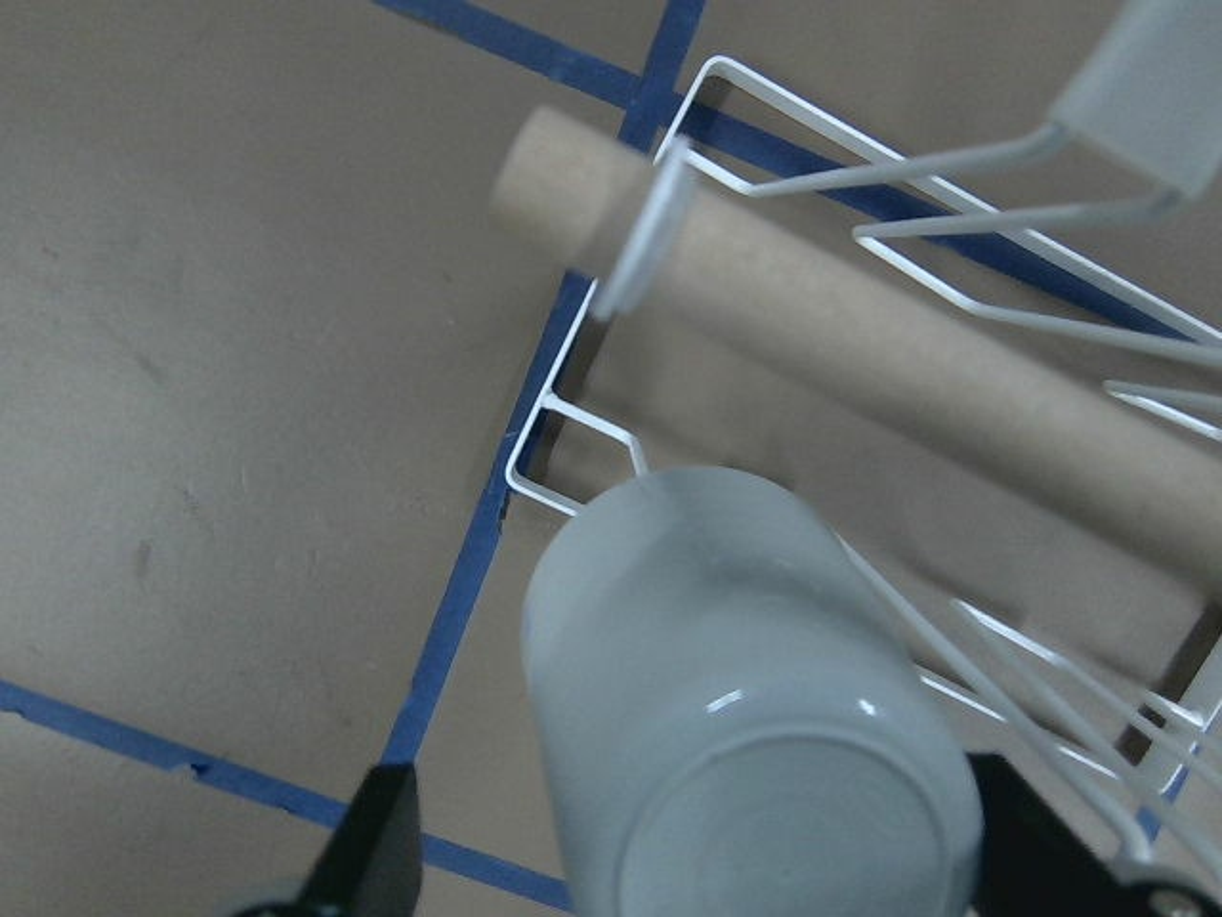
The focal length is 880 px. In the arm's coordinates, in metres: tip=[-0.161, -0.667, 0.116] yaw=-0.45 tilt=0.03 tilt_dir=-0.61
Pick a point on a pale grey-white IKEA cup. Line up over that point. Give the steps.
Pale grey-white IKEA cup: at (753, 759)
Going straight down, the gripper lands at: (646, 615)
Error right in the picture ≈ 0.004 m
Error up in the picture ≈ 0.025 m, after correcting for the viewing angle (in raw pixels, the point is below the landing spot)
Picture right, in the arm's axes = (cos(yaw), sin(yaw)) = (cos(-0.45), sin(-0.45)) = (0.900, -0.435)
Picture up, in the arm's axes = (-sin(yaw), cos(yaw)) = (0.435, 0.900)
Move = error right · picture right + error up · picture up = 0.004 · (0.900, -0.435) + 0.025 · (0.435, 0.900) = (0.014, 0.021) m
Target = tip + move = (-0.161, -0.667) + (0.014, 0.021) = (-0.147, -0.646) m
Length of the move = √(0.014² + 0.021²) = 0.025 m
Lined up already (within 0.02 m)? 0.025 ≥ 0.02, so no
